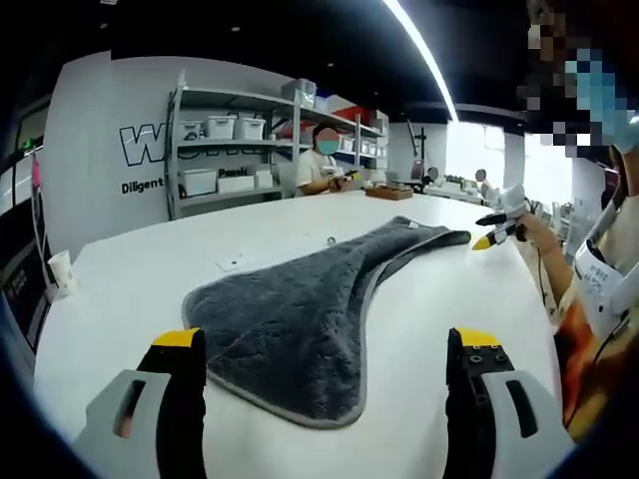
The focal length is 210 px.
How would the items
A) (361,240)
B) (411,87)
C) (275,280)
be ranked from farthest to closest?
1. (411,87)
2. (361,240)
3. (275,280)

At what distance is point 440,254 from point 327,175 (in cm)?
138.2

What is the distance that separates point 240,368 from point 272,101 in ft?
9.150

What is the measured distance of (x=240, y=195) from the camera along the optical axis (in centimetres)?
221.0

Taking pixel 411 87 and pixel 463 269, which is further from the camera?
pixel 411 87

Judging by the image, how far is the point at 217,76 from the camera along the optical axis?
1.923 meters

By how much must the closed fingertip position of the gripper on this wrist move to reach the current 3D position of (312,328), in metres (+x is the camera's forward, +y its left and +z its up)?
(0.095, 0.010, -0.049)

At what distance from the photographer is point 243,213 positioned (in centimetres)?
88.1

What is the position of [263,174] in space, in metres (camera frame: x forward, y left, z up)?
(2.545, 0.776, 0.828)

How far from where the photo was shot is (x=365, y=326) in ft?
0.811

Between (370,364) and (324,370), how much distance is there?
0.051 m

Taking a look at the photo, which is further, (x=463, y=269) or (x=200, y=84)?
(x=200, y=84)

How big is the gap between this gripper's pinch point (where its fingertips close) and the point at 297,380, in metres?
0.092

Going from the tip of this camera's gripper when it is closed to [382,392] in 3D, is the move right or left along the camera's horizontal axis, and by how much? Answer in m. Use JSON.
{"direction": "right", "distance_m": 0.058}

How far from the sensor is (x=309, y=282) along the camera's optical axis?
337 mm

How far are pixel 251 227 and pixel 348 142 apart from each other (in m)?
3.361

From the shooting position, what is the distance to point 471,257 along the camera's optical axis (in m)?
0.447

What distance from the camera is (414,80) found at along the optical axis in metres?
3.004

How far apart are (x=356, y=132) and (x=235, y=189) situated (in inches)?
96.70

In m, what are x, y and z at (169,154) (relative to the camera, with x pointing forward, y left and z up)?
(1.784, 1.754, 0.961)

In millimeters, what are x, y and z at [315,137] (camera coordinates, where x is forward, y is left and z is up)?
(1646, 74, 860)

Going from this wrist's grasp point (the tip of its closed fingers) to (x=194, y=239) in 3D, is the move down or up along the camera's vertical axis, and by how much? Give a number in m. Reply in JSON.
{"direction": "up", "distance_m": 0.047}

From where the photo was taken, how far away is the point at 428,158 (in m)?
5.154

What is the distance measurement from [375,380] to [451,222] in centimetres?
85.4

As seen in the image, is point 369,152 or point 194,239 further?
point 369,152

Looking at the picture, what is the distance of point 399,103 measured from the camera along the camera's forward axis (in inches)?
172.25

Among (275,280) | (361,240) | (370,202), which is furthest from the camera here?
(370,202)
